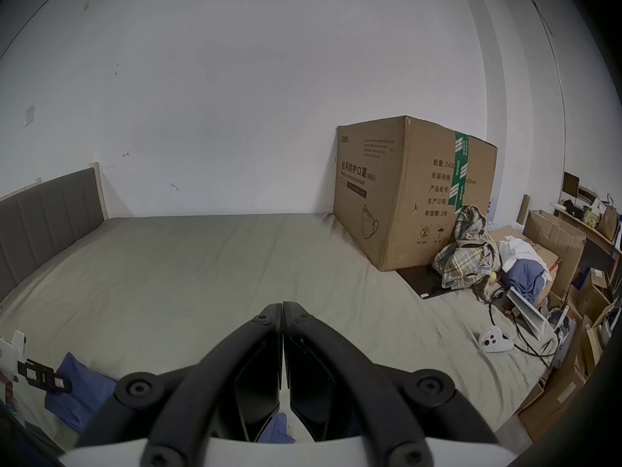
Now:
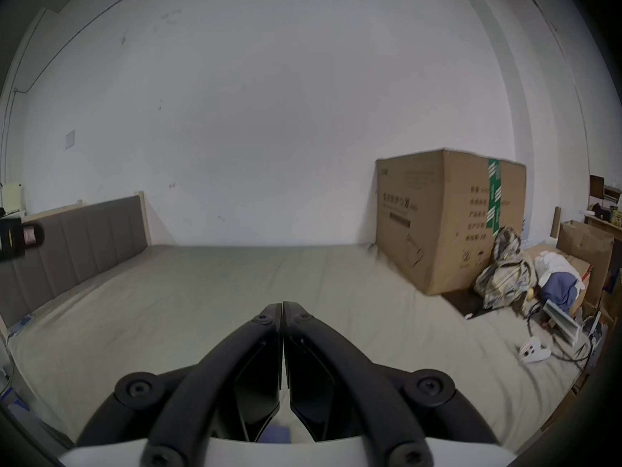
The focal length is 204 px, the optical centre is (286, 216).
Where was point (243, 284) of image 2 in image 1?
[192, 255]
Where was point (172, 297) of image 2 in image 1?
[122, 272]
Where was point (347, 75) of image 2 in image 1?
[313, 40]
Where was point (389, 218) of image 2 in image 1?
[346, 187]
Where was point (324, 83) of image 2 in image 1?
[288, 46]
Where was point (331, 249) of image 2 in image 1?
[286, 217]
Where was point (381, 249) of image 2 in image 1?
[337, 219]
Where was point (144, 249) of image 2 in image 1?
[100, 224]
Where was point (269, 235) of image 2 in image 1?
[224, 203]
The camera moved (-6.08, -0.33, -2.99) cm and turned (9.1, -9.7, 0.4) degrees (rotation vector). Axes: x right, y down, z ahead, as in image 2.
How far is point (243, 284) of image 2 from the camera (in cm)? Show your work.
Match in image 1: (192, 255)
Lens distortion: too large to triangulate
Depth ≈ 73.7 cm
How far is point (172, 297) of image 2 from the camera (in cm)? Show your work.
Match in image 1: (122, 272)
Lens distortion: too large to triangulate
Depth ≈ 62.3 cm
